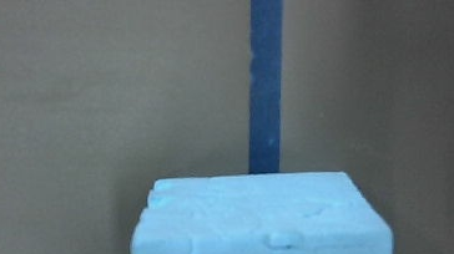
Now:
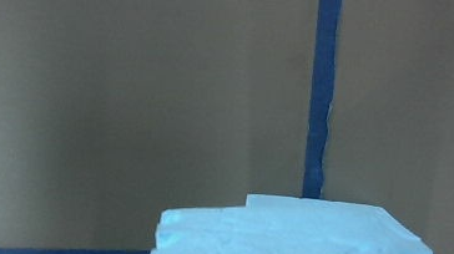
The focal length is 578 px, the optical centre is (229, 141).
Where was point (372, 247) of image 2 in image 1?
moved
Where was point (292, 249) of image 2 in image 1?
moved
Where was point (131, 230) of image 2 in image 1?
out of view
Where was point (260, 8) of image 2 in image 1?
out of view
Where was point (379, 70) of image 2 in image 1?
out of view
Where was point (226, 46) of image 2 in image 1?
out of view
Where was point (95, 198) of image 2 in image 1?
out of view
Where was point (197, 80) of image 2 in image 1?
out of view
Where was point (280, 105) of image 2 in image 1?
out of view
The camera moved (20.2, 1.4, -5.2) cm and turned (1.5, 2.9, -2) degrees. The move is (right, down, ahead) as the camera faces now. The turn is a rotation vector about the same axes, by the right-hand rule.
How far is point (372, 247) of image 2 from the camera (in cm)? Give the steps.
Same point in image 1: it moved, so can't triangulate
Depth ≈ 14.6 cm
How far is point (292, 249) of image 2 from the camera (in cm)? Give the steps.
Same point in image 1: it moved, so can't triangulate
Depth ≈ 14.6 cm
